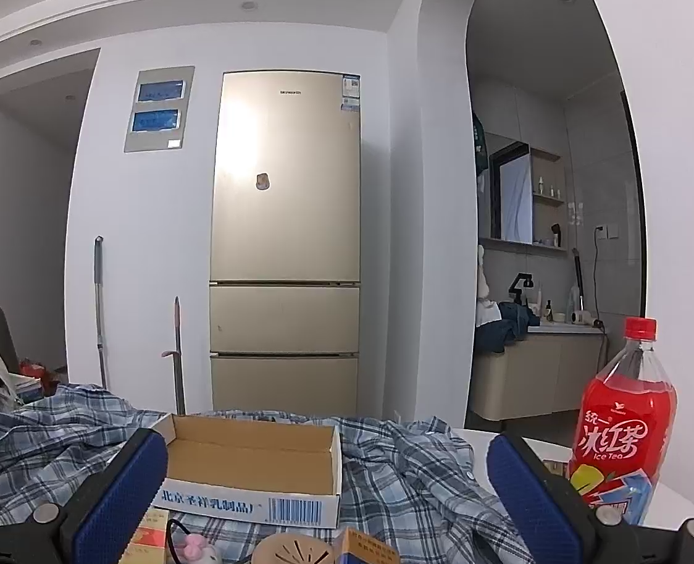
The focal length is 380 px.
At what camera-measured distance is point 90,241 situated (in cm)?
162.9

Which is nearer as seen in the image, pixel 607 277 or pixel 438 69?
pixel 438 69

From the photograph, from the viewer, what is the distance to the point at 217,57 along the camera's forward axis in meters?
1.742

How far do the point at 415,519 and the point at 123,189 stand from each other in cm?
194.1

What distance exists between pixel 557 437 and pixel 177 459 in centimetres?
239.1

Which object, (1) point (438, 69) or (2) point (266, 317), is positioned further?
(1) point (438, 69)

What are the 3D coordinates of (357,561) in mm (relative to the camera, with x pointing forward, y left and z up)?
(212, -10, -193)

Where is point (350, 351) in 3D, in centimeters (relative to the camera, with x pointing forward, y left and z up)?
(132.2, -1.3, -24.2)

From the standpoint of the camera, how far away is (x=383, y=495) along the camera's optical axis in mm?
373

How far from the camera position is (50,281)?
285.8 cm

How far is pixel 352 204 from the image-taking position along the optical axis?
4.360ft

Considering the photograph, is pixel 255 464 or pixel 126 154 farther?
pixel 126 154

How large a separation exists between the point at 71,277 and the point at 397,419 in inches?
70.72

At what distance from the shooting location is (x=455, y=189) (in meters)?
1.478

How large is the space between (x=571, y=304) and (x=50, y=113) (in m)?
4.153

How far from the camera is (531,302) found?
191.4 cm

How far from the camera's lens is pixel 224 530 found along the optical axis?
28.4 centimetres

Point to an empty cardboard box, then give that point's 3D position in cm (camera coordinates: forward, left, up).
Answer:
(252, 469), at (41.1, 11.4, -22.7)
